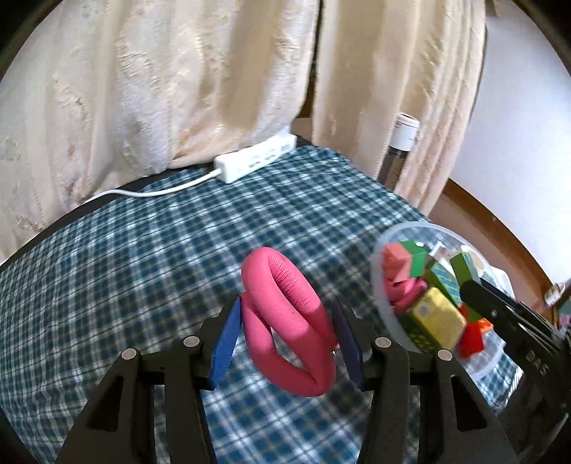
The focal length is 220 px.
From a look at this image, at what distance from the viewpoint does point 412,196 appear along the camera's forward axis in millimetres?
1156

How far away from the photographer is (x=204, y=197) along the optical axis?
327mm

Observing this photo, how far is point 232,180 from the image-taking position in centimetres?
35.8

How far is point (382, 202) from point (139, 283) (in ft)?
1.26

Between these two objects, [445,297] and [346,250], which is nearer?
[445,297]

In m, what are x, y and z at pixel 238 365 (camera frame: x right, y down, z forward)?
(-0.042, 0.109, 0.169)

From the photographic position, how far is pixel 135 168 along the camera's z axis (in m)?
0.31

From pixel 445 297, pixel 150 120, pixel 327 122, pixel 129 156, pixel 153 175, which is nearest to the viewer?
pixel 445 297

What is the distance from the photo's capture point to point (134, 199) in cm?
31.7

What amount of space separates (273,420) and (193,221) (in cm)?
26.3

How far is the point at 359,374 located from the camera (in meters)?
0.07

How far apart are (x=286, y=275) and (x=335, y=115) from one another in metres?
0.53

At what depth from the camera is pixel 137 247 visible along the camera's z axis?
0.25 meters

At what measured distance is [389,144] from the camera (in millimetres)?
524

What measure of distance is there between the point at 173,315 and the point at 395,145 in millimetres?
640

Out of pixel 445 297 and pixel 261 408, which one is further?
pixel 445 297

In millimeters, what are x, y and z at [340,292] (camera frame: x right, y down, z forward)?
(59, 55, 227)

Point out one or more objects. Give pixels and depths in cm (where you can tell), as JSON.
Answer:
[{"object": "pink ring", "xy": [286, 314]}, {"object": "checked blue cloth", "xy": [143, 268], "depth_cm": 22.8}, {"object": "yellow box", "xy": [435, 318], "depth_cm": 16.8}, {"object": "white power strip", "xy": [255, 161], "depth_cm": 37.8}, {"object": "bowl", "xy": [378, 286], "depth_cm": 19.9}]
